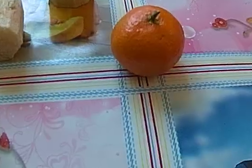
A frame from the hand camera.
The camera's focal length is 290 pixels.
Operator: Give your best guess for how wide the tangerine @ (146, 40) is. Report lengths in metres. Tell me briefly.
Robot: Best guess: 0.031 meters.
